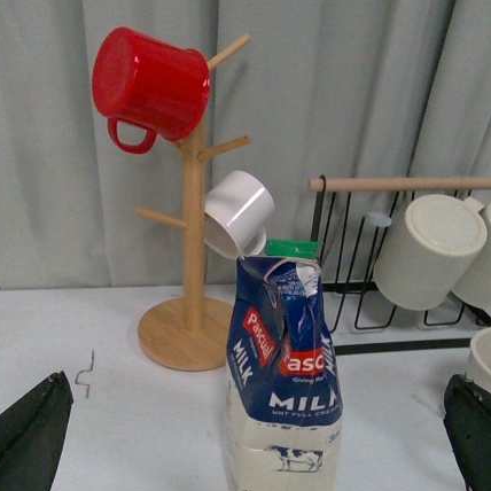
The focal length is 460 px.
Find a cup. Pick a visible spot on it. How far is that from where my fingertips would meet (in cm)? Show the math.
Where the fingertips would meet: at (247, 377), depth ≈ 10.2 cm
Cup: at (150, 84), depth ≈ 33.6 cm
Forward = object depth - fingertip depth = 33.6 - 10.2 = 23.4 cm
Right of the fingertips ≈ -5.1 cm
Down from the fingertips ≈ -16.6 cm
Distance = √(forward² + right² + down²) = √(23.4² + (-5.1)² + (-16.6)²) = 29.1 cm
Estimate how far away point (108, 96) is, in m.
0.35
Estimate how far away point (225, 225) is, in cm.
44.8
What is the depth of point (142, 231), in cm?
55.0
